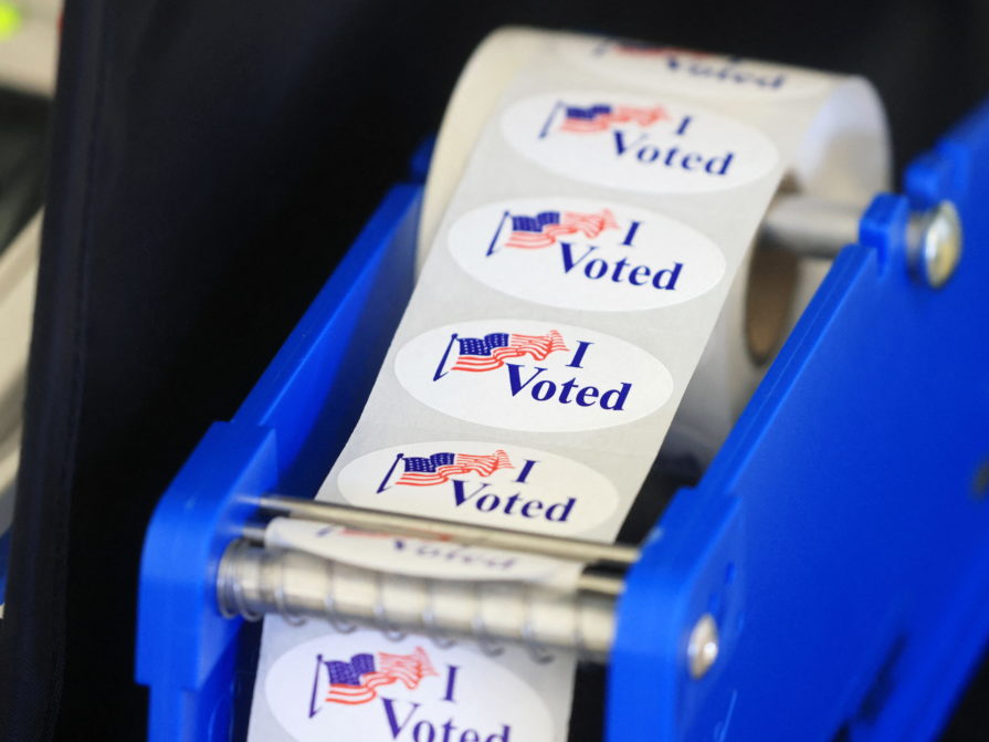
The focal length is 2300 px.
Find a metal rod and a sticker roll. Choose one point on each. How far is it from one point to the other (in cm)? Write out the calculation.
Metal rod: at (410, 602), depth ~ 39.6 cm
Sticker roll: at (713, 82), depth ~ 49.0 cm
Difference across the image ~ 11.7 cm
Depth difference = 49.0 - 39.6 = 9.4 cm
Total distance = sqrt(difference across the image**2 + depth difference**2) = sqrt(11.7**2 + 9.4**2) = 15.0 cm
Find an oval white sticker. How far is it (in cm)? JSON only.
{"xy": [482, 484], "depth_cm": 41.9}
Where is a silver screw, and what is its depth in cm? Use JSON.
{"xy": [936, 244], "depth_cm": 46.9}
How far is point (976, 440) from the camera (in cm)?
53.9
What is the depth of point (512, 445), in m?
0.43
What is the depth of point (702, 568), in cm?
38.9
